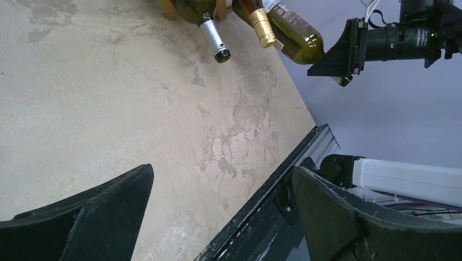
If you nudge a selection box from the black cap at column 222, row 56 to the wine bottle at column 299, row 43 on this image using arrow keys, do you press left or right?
Right
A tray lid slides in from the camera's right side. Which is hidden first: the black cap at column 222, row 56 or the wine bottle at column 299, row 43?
The wine bottle
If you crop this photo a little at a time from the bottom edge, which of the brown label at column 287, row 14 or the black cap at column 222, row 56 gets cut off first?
The black cap
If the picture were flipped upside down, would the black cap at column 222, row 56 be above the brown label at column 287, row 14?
Yes
